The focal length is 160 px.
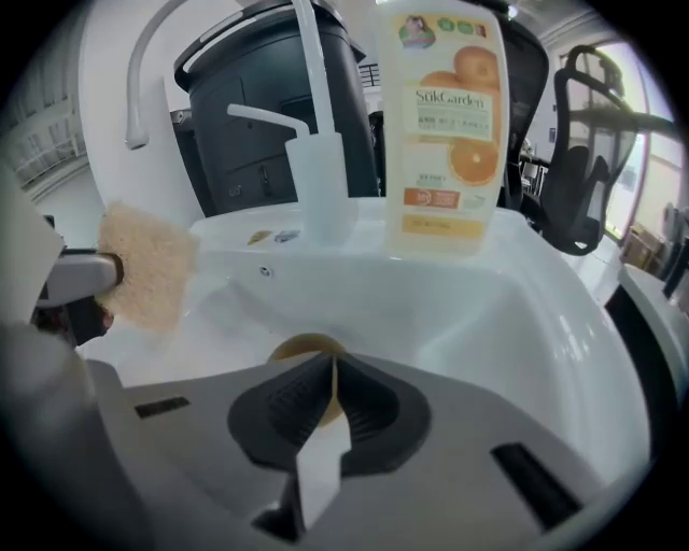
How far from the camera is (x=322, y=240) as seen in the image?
181 millimetres

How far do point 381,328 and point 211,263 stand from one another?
31.2 centimetres

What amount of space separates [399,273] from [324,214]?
0.10 m

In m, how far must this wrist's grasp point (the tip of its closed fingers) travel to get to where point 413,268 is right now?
0.10

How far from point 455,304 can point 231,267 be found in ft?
1.04

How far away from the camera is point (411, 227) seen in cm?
12.8

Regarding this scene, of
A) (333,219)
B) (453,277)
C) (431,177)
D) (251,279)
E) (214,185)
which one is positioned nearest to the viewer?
(431,177)

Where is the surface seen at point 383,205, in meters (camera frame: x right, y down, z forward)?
(0.062, -0.096, 0.209)

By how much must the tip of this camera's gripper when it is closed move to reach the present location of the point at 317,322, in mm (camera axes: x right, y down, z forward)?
(-25, 17, 123)

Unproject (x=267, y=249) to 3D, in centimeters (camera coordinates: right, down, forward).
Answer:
(-9.6, -3.4, 20.8)

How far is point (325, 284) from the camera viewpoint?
192 mm

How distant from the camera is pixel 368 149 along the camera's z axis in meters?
0.36

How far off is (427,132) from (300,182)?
12.2 centimetres

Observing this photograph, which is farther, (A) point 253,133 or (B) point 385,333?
(A) point 253,133

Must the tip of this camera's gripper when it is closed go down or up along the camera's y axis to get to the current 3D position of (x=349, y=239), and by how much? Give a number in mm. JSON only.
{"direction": "up", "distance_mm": 93}

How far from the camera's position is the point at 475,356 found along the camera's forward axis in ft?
0.41

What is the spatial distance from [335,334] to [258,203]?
1.383ft

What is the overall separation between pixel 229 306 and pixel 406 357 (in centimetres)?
30.4

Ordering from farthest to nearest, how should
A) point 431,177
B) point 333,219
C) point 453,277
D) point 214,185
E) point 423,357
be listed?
point 214,185
point 423,357
point 333,219
point 453,277
point 431,177

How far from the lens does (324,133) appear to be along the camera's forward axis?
0.391ft

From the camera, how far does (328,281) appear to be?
0.19 m

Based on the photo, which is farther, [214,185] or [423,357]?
[214,185]

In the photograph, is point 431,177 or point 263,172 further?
point 263,172

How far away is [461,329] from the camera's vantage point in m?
0.15

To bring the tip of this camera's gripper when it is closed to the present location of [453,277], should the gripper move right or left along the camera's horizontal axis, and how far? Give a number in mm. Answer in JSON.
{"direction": "right", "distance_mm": 113}

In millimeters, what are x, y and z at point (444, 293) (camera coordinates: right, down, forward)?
(104, 18, 143)

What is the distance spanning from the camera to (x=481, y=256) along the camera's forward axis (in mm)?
120
